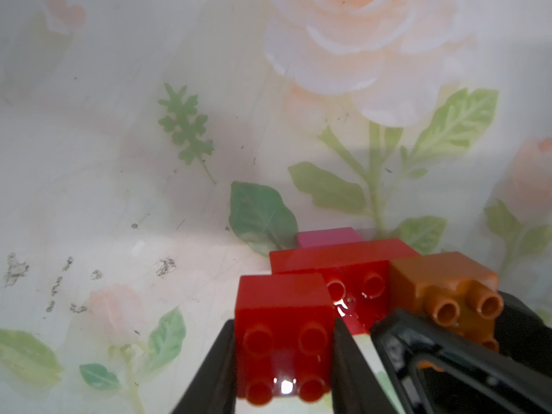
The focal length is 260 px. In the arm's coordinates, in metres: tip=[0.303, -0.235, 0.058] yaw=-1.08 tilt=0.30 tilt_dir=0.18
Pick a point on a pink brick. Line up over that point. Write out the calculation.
Pink brick: at (328, 236)
Spot straight below the gripper: (286, 335)
Error right in the image ~ 0.026 m
Error up in the image ~ 0.018 m
Image right, in the arm's axes = (cos(yaw), sin(yaw)) = (cos(-1.08), sin(-1.08)) = (0.471, -0.882)
Image up, in the arm's axes = (-sin(yaw), cos(yaw)) = (0.882, 0.471)
Move = error right * image right + error up * image up = 0.026 * (0.471, -0.882) + 0.018 * (0.882, 0.471) = (0.028, -0.014) m
Target = tip + move = (0.303, -0.235) + (0.028, -0.014) = (0.331, -0.249) m
Distance to move = sqrt(0.028**2 + (-0.014)**2) = 0.031 m
Lined up already (within 0.02 m)? 0.031 >= 0.02, so no
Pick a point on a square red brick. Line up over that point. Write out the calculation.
Square red brick: at (282, 324)
Spot straight below the gripper: (286, 335)
Error right in the image ~ -0.002 m
Error up in the image ~ 0.015 m
Image right, in the arm's axes = (cos(yaw), sin(yaw)) = (cos(-1.08), sin(-1.08)) = (0.471, -0.882)
Image up, in the arm's axes = (-sin(yaw), cos(yaw)) = (0.882, 0.471)
Move = error right * image right + error up * image up = -0.002 * (0.471, -0.882) + 0.015 * (0.882, 0.471) = (0.012, 0.009) m
Target = tip + move = (0.303, -0.235) + (0.012, 0.009) = (0.315, -0.226) m
Distance to move = sqrt(0.012**2 + 0.009**2) = 0.015 m
Lined up already (within 0.02 m)? 0.015 < 0.02, so yes
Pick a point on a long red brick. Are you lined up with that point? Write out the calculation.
Long red brick: at (342, 262)
Spot straight below the gripper: (286, 335)
Error right in the image ~ 0.025 m
Error up in the image ~ 0.017 m
Image right, in the arm's axes = (cos(yaw), sin(yaw)) = (cos(-1.08), sin(-1.08)) = (0.471, -0.882)
Image up, in the arm's axes = (-sin(yaw), cos(yaw)) = (0.882, 0.471)
Move = error right * image right + error up * image up = 0.025 * (0.471, -0.882) + 0.017 * (0.882, 0.471) = (0.027, -0.014) m
Target = tip + move = (0.303, -0.235) + (0.027, -0.014) = (0.330, -0.249) m
Distance to move = sqrt(0.027**2 + (-0.014)**2) = 0.030 m
Lined up (within 0.02 m)? 0.030 >= 0.02, so no
